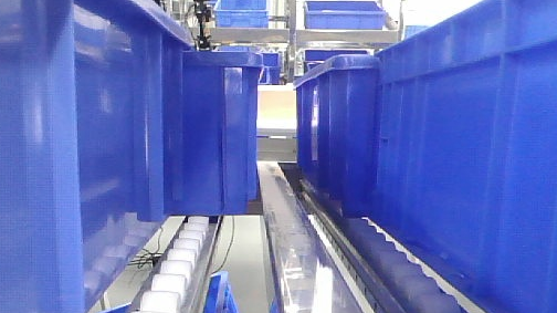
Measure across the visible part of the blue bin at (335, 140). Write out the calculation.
Real size ~ 15.7 cm
Opposite edges: (334, 199), (338, 56)
Size in pixels = sqrt((338 - 334)**2 + (199 - 56)**2) = 143 px
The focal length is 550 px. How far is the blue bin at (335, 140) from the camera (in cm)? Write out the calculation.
Depth = focal length * real size / size in pixels = 550 * 15.7 / 143 = 60.4 cm
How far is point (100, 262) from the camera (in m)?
0.31
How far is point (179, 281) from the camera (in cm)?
41.4
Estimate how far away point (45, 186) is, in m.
0.24
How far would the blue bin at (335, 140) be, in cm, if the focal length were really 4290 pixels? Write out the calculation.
Depth = focal length * real size / size in pixels = 4290 * 15.7 / 143 = 471.0 cm
